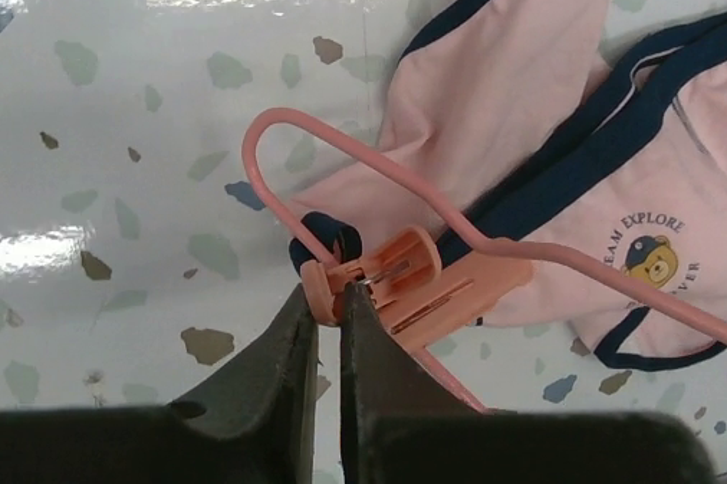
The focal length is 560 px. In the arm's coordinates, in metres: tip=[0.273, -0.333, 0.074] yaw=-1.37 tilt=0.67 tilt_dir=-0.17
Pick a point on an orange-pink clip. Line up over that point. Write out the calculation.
Orange-pink clip: at (421, 276)
Going straight down, the gripper lands at: (334, 293)
Gap right in the image ≈ 0.026 m
Gap up in the image ≈ 0.001 m
Image right, in the arm's axes = (cos(yaw), sin(yaw)) = (cos(-1.37), sin(-1.37)) = (0.199, -0.980)
Image up, in the arm's axes = (-sin(yaw), cos(yaw)) = (0.980, 0.199)
Move = gap right × image right + gap up × image up = 0.026 × (0.199, -0.980) + 0.001 × (0.980, 0.199) = (0.006, -0.025) m
Target = tip + move = (0.273, -0.333) + (0.006, -0.025) = (0.279, -0.358) m
Distance to move = √(0.006² + (-0.025)²) = 0.026 m
Lined up to begin with (within 0.02 m)? 0.026 ≥ 0.02, so no
